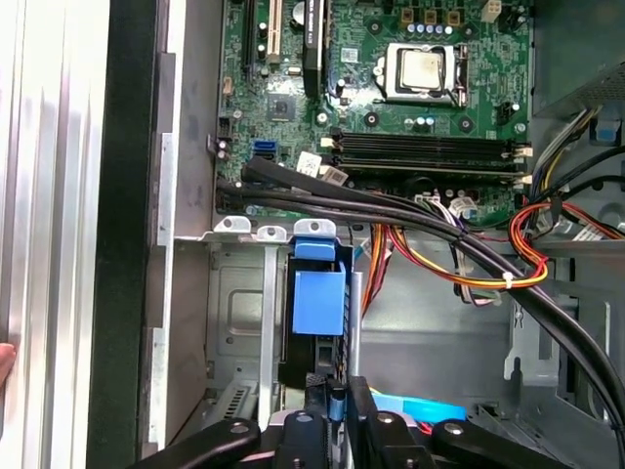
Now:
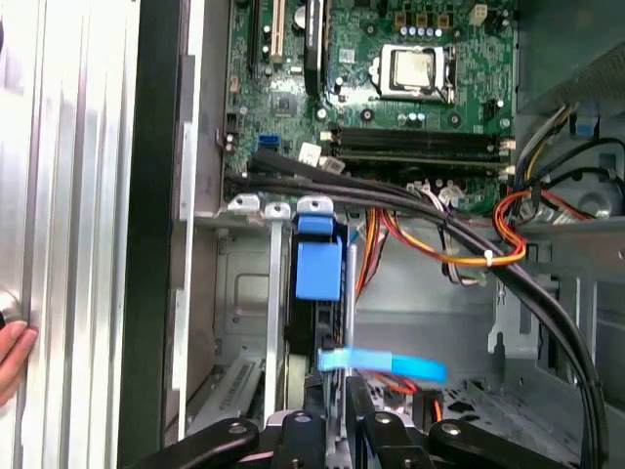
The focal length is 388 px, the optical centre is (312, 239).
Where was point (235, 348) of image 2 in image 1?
[229, 370]
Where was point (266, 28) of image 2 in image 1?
[262, 25]
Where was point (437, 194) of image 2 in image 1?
[447, 206]
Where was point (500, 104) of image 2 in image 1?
[515, 107]
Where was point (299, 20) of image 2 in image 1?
[297, 16]
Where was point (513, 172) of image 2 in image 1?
[529, 181]
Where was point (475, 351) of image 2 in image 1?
[488, 375]
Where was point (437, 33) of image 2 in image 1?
[447, 31]
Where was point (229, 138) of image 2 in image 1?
[222, 144]
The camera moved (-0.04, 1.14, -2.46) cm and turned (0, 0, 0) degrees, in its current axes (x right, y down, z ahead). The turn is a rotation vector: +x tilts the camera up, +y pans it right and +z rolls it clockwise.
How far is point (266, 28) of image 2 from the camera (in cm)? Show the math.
Same point in image 1: (262, 25)
Lens distortion: small
Without the rotation = (262, 25) rotated by (0, 0, 0) degrees = (262, 25)
Shift in x = 262 - 266 = -4 px, too small to triangulate
Depth by eye ≈ 32.1 cm
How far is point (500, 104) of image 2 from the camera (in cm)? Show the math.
Same point in image 1: (515, 107)
Lens distortion: small
Without the rotation = (515, 107) rotated by (0, 0, 0) degrees = (515, 107)
Shift in x = 515 - 500 = 15 px
Pixels from centre = 515 - 312 = 203 px
Depth = (focal length · move right - pixels from centre · move ahead) / shift = (388 · (-0.04) - 203 · (-2.46)) / 15 = (-15.52 - (-499.38)) / 15 = 483.86 / 15 = 32.3 cm
